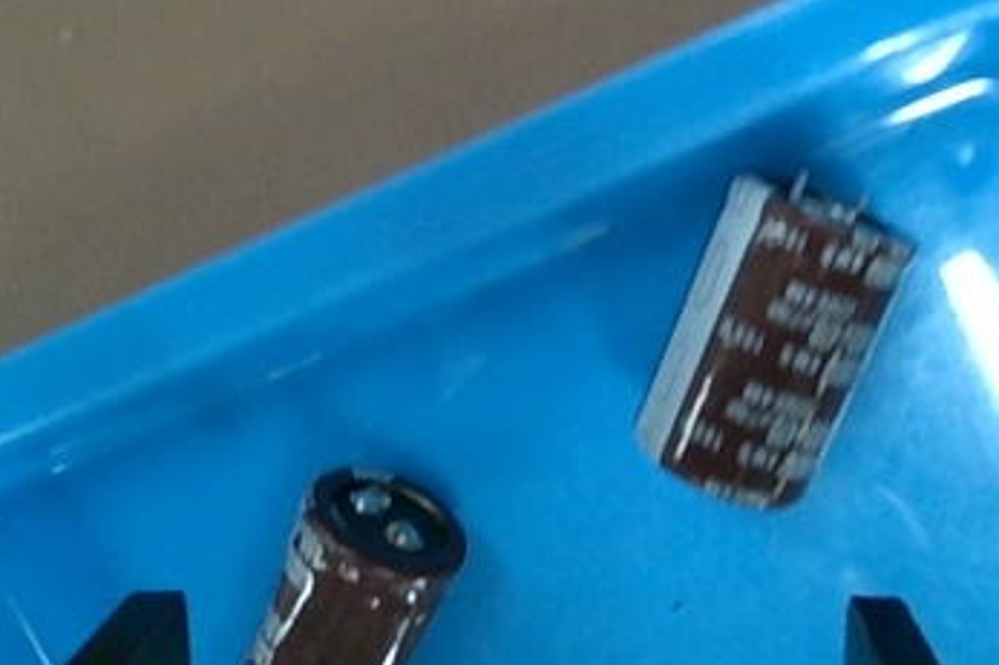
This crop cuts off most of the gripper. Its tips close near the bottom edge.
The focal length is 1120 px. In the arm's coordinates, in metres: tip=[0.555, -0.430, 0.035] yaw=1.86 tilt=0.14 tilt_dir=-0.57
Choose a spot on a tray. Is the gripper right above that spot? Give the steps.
Tray: pixel (522, 392)
Spot straight below the gripper: (554, 538)
Error right in the image: about -0.004 m
Error up in the image: about 0.027 m
Image right, in the arm's axes = (cos(yaw), sin(yaw)) = (cos(1.86), sin(1.86)) = (-0.285, 0.958)
Image up, in the arm's axes = (-sin(yaw), cos(yaw)) = (-0.958, -0.285)
Move = error right * image right + error up * image up = -0.004 * (-0.285, 0.958) + 0.027 * (-0.958, -0.285) = (-0.025, -0.012) m
Goal = tip + move = (0.555, -0.430) + (-0.025, -0.012) = (0.530, -0.442) m
Distance to move = sqrt((-0.025)^2 + (-0.012)^2) = 0.028 m
Lined up (within 0.02 m)? 0.028 >= 0.02, so no
